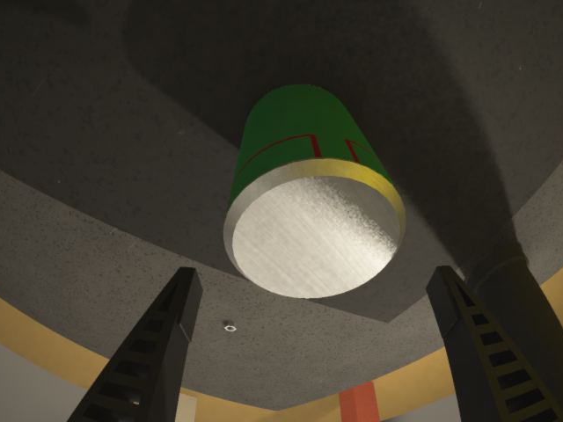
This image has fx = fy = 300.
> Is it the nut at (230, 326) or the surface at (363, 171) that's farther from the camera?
the nut at (230, 326)
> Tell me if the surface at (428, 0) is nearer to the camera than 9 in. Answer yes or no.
yes
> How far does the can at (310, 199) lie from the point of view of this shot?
3.9 in
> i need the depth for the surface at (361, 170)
3.8 in
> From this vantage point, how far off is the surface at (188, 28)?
6.0 in
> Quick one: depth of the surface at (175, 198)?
9.1 in
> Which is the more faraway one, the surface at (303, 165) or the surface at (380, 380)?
the surface at (380, 380)
